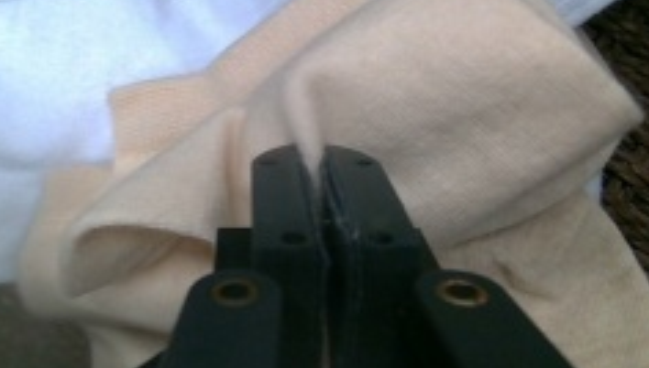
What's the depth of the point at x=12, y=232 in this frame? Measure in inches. 5.8
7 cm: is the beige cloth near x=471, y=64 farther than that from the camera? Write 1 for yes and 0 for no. 1
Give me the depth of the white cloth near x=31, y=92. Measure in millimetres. 150
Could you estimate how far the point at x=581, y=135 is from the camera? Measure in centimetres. 10.8
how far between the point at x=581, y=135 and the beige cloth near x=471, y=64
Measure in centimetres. 2.3
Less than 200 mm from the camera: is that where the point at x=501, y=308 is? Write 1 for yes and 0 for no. 1
